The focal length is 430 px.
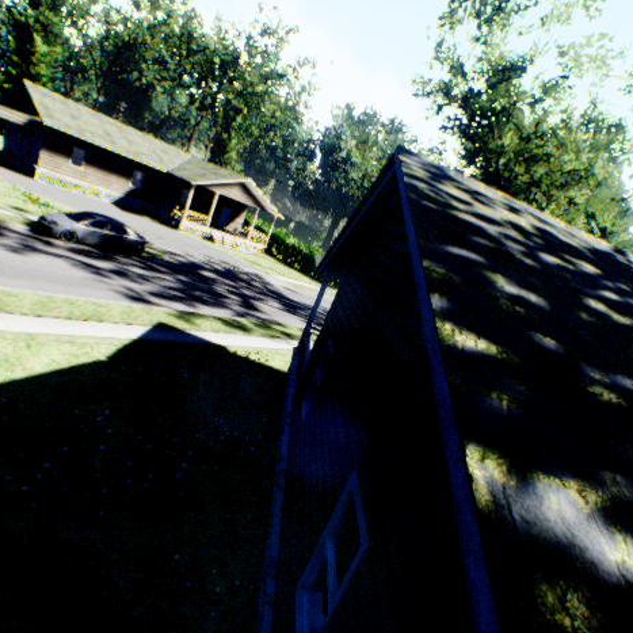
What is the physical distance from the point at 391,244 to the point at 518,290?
4024mm

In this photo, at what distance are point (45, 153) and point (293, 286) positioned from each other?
858 inches

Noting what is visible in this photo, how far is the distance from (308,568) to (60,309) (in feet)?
41.7

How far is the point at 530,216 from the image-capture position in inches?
205

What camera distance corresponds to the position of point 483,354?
185 cm

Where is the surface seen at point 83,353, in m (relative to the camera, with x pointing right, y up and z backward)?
(-6.34, -1.04, -11.96)

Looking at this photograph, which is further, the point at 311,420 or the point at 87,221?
the point at 87,221

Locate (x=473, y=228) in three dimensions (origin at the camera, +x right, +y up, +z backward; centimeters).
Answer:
(130, 71, -362)

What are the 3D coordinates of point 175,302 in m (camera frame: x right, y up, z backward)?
(-6.26, 0.53, -19.67)

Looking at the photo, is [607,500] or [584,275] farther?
[584,275]

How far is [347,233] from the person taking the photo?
8203 mm

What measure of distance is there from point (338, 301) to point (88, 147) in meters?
36.4

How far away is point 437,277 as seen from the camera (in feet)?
7.85

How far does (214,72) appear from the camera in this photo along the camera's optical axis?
2742 inches

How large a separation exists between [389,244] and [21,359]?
9217mm

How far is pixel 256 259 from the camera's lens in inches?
1729

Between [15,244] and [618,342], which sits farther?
[15,244]

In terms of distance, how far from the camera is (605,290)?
3661mm

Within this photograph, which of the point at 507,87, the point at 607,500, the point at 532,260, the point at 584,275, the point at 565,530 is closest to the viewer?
the point at 565,530

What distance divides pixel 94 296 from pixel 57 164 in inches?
1038

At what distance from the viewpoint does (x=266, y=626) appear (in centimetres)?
484

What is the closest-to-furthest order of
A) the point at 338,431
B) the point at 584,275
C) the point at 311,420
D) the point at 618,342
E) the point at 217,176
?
the point at 618,342
the point at 584,275
the point at 338,431
the point at 311,420
the point at 217,176

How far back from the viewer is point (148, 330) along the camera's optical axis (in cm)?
1509
